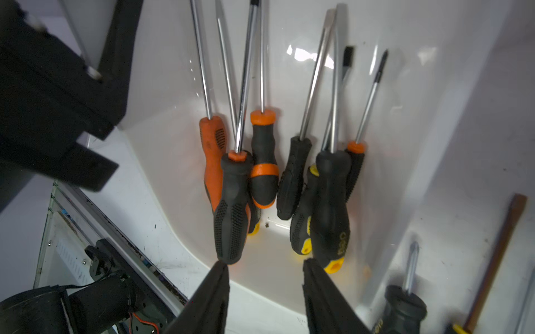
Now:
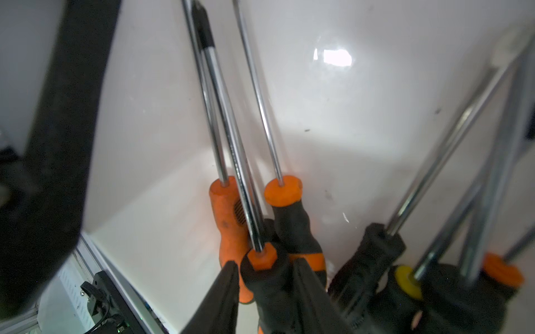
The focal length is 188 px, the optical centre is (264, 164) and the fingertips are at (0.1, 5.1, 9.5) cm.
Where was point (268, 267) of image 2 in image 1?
[241, 161]
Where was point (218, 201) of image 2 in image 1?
[205, 126]
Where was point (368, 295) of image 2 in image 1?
[296, 185]
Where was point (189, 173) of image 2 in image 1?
[182, 114]
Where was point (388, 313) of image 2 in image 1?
[308, 194]
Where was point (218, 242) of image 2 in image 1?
[203, 166]
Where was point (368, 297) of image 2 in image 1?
[296, 186]
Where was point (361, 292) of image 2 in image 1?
[290, 180]
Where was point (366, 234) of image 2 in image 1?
[291, 143]
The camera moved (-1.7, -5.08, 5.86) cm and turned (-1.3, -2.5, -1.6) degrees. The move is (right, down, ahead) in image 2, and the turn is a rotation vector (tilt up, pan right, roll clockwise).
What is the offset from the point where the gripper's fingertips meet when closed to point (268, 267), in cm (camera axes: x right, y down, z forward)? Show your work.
Match in image 1: (241, 161)
Lens distortion: small
Without the rotation = (241, 161) rotated by (1.3, 2.5, 1.6) degrees = (249, 156)
Parallax in y = 156 - 267 = -111 px
Pixels from centre = 156 - 164 = -8 px
Depth = (focal length * move down - pixels from centre * move ahead) / parallax = (188 * (-5.08) - (-8) * 5.86) / (-111) = (-955.04 - (-46.88)) / (-111) = -908.16 / (-111) = 8.2 cm
Right of the camera ~ 0.2 cm
Down from the camera ~ 4.2 cm
Offset = (right, down, depth) - fingertips = (0.2, 4.2, 8.2) - (0.1, 5.1, 9.5) = (0.1, -0.9, -1.3) cm
Is that point where the fingertips would close? maybe
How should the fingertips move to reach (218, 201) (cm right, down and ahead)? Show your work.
Match in image 1: (205, 126)
Lens distortion: small
Without the rotation = (205, 126) rotated by (1.3, 2.5, 1.6) degrees = (215, 121)
Parallax in y = 121 - 201 = -80 px
Pixels from centre = 121 - 164 = -43 px
Depth = (focal length * move down - pixels from centre * move ahead) / parallax = (188 * (-5.08) - (-43) * 5.86) / (-80) = (-955.04 - (-251.98)) / (-80) = -703.06 / (-80) = 8.8 cm
Right of the camera = (x - centre x) * depth / focal length = (218 - 264) * 8.8 / 188 = -2.2 cm
Down from the camera = (y - centre y) * depth / focal length = (201 - 164) * 8.8 / 188 = 1.7 cm
Offset = (right, down, depth) - fingertips = (-2.2, 1.7, 8.8) - (0.1, 5.1, 9.5) = (-2.3, -3.4, -0.7) cm
Is that point where the fingertips would close? no
